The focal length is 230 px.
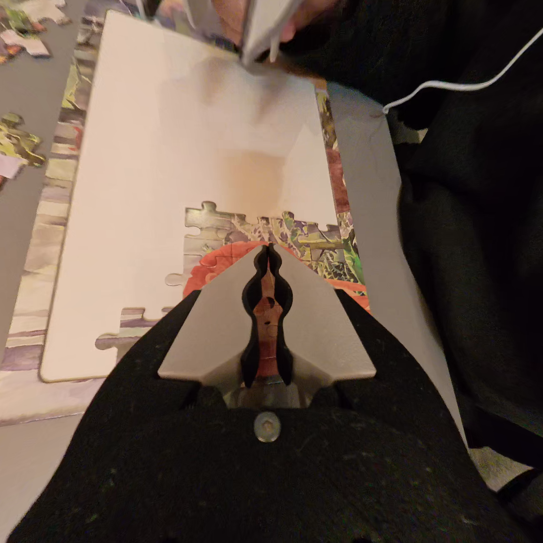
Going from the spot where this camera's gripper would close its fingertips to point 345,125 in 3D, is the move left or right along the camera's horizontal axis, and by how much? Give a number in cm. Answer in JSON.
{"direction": "right", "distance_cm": 7.9}

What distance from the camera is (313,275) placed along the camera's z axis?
106 millimetres

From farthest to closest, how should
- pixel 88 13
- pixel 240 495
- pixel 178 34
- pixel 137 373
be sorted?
pixel 178 34, pixel 88 13, pixel 137 373, pixel 240 495

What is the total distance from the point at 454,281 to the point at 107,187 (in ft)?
0.853

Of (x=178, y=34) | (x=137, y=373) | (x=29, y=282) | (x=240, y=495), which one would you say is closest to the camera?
(x=240, y=495)

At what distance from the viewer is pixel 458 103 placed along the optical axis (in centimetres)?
19.4

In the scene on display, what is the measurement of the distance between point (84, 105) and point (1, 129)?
4.7 cm

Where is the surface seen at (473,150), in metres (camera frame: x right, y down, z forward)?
(0.166, -0.099, 0.187)

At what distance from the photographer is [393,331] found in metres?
0.187

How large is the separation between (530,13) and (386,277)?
0.701ft

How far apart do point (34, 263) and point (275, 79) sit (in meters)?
0.248

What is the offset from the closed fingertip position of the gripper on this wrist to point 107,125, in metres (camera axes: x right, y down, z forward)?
(-0.110, -0.083, 0.000)

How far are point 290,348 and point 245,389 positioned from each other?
82 mm

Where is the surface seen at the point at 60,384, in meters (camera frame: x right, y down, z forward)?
(-0.101, 0.054, 0.109)

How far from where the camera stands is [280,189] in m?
0.189

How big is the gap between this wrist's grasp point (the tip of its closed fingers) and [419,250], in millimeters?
143

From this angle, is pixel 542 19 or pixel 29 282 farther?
pixel 542 19

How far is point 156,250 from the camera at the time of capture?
0.465 feet

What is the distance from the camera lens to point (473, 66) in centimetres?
19.1

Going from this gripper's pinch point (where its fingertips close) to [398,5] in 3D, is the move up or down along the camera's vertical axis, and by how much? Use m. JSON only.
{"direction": "up", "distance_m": 0.224}

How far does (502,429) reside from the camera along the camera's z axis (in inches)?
7.75

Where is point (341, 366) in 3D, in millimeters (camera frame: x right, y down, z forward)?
(21, 28, 67)

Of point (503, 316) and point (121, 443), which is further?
point (503, 316)

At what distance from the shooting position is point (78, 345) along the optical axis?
115 mm

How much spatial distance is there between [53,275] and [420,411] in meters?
0.168

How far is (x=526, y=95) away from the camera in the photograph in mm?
157
